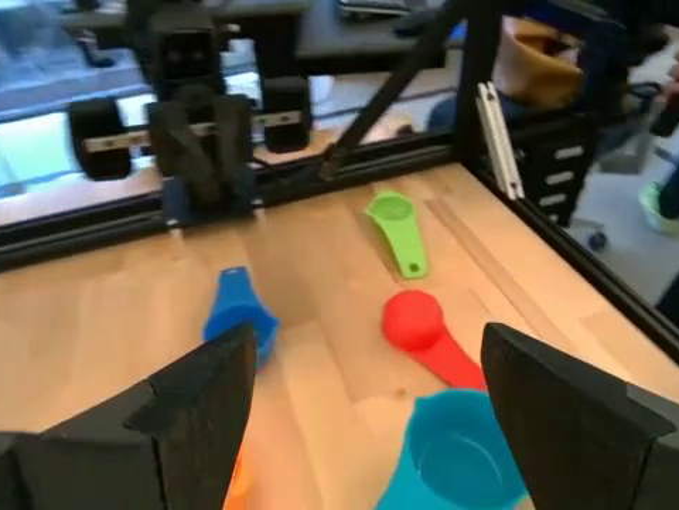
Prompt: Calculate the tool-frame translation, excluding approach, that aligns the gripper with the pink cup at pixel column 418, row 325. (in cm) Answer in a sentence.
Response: The in-plane displacement from the gripper axis to the pink cup at pixel column 418, row 325 amounts to 8 centimeters to the right and 15 centimeters down.

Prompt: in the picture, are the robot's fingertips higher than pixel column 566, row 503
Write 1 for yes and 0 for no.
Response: 1.

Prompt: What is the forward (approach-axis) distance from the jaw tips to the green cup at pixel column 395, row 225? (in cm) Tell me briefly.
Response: Close to 42 centimeters.

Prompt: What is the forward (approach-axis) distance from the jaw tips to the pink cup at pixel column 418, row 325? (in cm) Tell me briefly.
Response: Close to 28 centimeters.

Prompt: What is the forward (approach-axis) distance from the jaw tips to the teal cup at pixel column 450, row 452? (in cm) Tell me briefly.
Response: Close to 19 centimeters.

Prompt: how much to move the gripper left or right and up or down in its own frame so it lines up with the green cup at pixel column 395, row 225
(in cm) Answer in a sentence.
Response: To center the green cup at pixel column 395, row 225 on the tool axis, the gripper moves 7 centimeters to the right and 9 centimeters down.

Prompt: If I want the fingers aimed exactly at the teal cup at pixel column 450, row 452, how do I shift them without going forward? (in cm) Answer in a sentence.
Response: You'd go 9 centimeters to the right and 21 centimeters down.

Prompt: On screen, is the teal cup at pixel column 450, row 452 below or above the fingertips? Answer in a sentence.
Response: The teal cup at pixel column 450, row 452 appears below the fingertips in the image.

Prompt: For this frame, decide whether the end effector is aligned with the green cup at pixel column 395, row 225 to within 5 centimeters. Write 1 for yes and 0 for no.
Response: 0

